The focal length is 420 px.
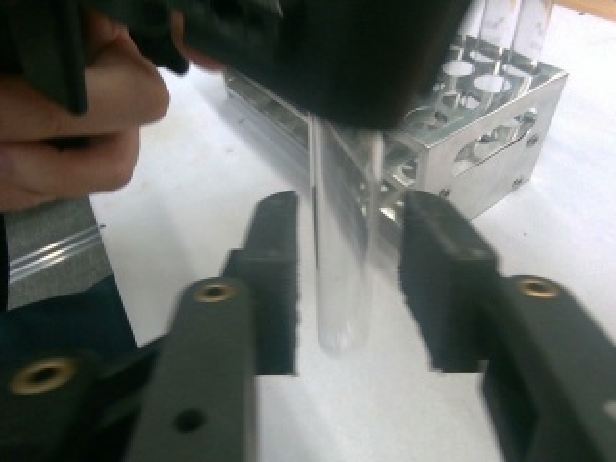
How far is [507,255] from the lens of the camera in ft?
0.744

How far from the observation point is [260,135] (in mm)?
333

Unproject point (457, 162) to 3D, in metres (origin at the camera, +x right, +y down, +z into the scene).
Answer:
(0.073, -0.034, 0.203)

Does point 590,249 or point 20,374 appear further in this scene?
point 590,249

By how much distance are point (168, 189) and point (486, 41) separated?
22.4cm

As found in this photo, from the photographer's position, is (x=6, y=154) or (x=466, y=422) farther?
(x=466, y=422)

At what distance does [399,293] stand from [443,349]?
141mm

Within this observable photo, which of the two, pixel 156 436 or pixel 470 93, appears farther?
pixel 470 93

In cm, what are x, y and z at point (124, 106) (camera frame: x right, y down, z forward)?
(-6.0, -4.1, 13.9)

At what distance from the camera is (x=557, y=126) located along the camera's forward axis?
0.974ft

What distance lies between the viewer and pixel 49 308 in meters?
0.303

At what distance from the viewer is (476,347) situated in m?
0.079

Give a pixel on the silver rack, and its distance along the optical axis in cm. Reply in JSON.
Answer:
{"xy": [462, 145], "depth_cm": 19.6}

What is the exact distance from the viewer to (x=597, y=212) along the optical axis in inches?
9.40

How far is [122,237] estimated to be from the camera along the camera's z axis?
276 mm

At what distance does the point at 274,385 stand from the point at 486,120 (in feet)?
0.524

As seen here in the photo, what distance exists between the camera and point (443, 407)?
0.177m

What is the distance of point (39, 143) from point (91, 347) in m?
0.183
